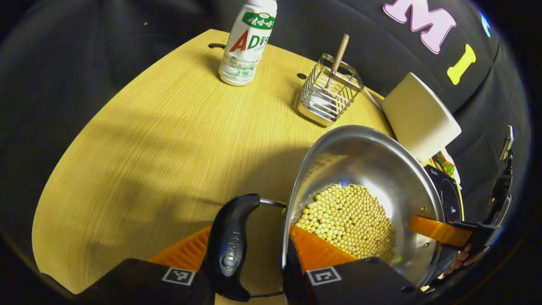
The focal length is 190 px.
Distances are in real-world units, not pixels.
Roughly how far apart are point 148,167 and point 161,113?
0.275ft

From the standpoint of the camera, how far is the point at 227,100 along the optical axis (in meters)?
0.257

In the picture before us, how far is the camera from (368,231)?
0.672ft

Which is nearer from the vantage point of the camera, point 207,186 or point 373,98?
point 207,186

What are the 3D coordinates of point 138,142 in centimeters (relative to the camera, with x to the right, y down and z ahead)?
(-14.2, -1.0, 16.3)

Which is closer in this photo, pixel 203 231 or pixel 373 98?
pixel 203 231

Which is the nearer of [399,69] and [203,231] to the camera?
[203,231]

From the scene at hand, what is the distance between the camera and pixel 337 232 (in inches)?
7.47

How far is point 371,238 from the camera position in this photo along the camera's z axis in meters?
0.201

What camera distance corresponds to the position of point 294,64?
17.26 inches

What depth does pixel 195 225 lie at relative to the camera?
0.480 feet

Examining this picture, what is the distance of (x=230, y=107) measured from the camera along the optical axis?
0.250 metres

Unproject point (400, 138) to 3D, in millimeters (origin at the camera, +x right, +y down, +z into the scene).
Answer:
(331, -32, 387)

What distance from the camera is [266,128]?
25.4 centimetres

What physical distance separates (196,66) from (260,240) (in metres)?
0.318

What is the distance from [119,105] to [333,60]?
36.0 centimetres

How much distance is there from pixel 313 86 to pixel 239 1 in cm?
42.4

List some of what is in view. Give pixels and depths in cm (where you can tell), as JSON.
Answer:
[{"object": "milk bottle", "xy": [249, 39], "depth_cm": 21.2}, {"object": "wooden table", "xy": [142, 149], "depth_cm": 16.2}, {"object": "steel pot", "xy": [362, 160], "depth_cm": 24.0}, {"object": "black handle", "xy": [231, 254], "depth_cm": 8.6}, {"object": "wire basket", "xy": [330, 93]}]
